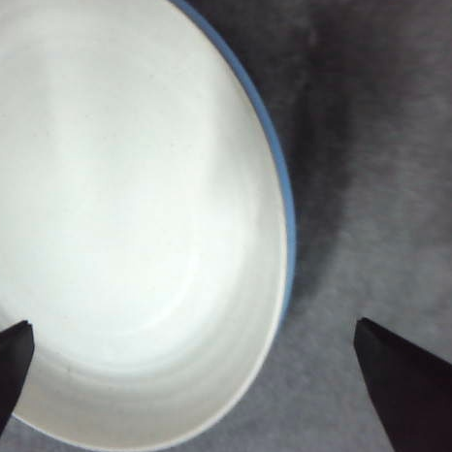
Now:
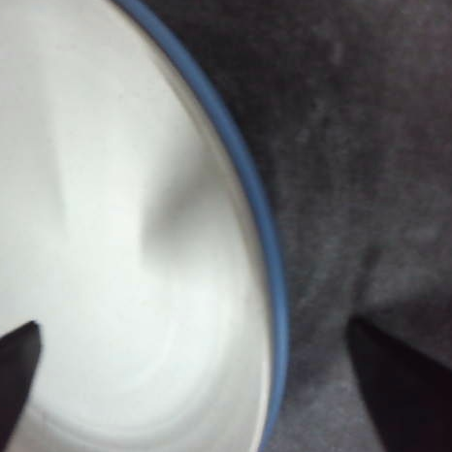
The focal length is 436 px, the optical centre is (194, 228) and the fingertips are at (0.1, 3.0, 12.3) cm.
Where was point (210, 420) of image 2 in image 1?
[228, 333]
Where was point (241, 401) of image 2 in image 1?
[255, 307]
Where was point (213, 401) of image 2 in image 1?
[230, 315]
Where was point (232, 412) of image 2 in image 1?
[247, 319]
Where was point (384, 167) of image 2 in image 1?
[350, 115]
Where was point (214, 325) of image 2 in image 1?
[228, 252]
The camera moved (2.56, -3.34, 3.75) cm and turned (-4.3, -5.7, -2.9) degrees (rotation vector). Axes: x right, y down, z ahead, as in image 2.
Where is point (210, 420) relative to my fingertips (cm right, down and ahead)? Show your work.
Match in image 1: (228, 333)
Lens distortion: small
Corrected for the turn = (228, 333) rotated by (4.3, 5.7, 2.9) degrees = (267, 303)
Disparity in y = 303 − 420 = -117 px
Pixels from centre = 303 − 228 = 75 px
Depth = (focal length × move down − pixels from centre × move ahead) ÷ disparity = (436 × (-3.34) − 75 × 3.75) ÷ (-117) = (-1456.24 − 281.25) ÷ (-117) = -1737.49 ÷ (-117) = 14.9 cm
Right of the camera = (x − centre x) × depth ÷ focal length = (210 − 194) × 14.9 ÷ 436 = 0.5 cm
Down from the camera = (y − centre y) × depth ÷ focal length = (420 − 228) × 14.9 ÷ 436 = 6.6 cm
From the fingertips = (right, down, depth) − fingertips = (0.5, 6.6, 14.9) − (0.1, 3.0, 12.3) = (0.4, 3.6, 2.6) cm
Would the fingertips close on that exact spot? no
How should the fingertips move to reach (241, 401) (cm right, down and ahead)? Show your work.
Match in image 1: (255, 307)
Lens distortion: small
Corrected for the turn = (255, 307) rotated by (4.3, 5.7, 2.9) degrees = (296, 279)
Disparity in y = 279 − 401 = -122 px
Pixels from centre = 279 − 228 = 51 px
Depth = (focal length × move down − pixels from centre × move ahead) ÷ disparity = (436 × (-3.34) − 51 × 3.75) ÷ (-122) = (-1456.24 − 191.25) ÷ (-122) = -1647.49 ÷ (-122) = 13.5 cm
Right of the camera = (x − centre x) × depth ÷ focal length = (241 − 194) × 13.5 ÷ 436 = 1.5 cm
Down from the camera = (y − centre y) × depth ÷ focal length = (401 − 228) × 13.5 ÷ 436 = 5.4 cm
From the fingertips = (right, down, depth) − fingertips = (1.5, 5.4, 13.5) − (0.1, 3.0, 12.3) = (1.4, 2.4, 1.2) cm
Would the fingertips close on that exact spot? no
